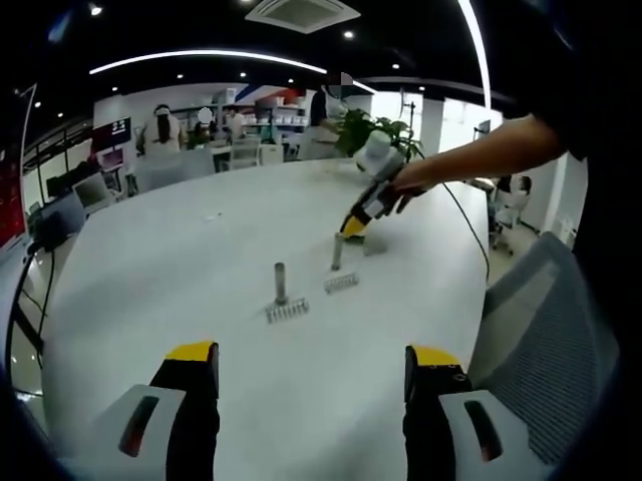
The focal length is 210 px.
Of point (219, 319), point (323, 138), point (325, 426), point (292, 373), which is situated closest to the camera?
point (325, 426)

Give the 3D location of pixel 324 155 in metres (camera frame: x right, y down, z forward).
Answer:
(0.043, -0.706, 1.508)

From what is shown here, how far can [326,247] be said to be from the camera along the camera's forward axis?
389 mm

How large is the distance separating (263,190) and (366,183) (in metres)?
0.443

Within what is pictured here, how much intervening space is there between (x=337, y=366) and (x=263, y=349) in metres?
0.079

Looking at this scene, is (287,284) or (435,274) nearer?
(287,284)

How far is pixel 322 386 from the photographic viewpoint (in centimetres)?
16.9

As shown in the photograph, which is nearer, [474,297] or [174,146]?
[474,297]

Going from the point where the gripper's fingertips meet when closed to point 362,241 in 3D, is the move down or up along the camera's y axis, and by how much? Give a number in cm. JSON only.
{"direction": "up", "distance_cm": 7.4}

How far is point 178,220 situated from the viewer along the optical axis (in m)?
0.461

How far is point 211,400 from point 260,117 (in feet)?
14.207

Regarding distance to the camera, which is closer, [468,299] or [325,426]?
[325,426]

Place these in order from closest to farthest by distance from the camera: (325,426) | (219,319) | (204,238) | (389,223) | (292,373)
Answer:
(325,426) → (292,373) → (219,319) → (204,238) → (389,223)

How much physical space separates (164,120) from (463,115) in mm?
5630

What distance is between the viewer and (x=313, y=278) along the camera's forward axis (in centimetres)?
31.1

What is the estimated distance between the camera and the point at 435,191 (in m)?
0.920

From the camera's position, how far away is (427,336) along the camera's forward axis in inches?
8.67

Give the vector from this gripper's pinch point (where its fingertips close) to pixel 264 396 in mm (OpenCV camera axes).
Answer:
(-53, 76, 39)

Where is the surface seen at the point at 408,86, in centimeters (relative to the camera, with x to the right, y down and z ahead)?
(231.1, -416.6, 391.0)

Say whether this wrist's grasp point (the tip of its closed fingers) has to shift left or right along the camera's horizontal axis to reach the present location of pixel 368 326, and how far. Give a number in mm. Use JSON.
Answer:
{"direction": "right", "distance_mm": 56}

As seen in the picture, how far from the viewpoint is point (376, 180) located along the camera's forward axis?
0.344 metres

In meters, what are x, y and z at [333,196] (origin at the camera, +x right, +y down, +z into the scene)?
(0.047, -0.165, 0.663)

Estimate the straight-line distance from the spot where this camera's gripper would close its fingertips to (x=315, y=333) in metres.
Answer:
0.115

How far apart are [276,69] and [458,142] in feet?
15.536

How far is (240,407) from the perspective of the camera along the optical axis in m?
0.140

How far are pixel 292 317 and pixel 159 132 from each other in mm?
2191

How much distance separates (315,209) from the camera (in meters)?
0.553
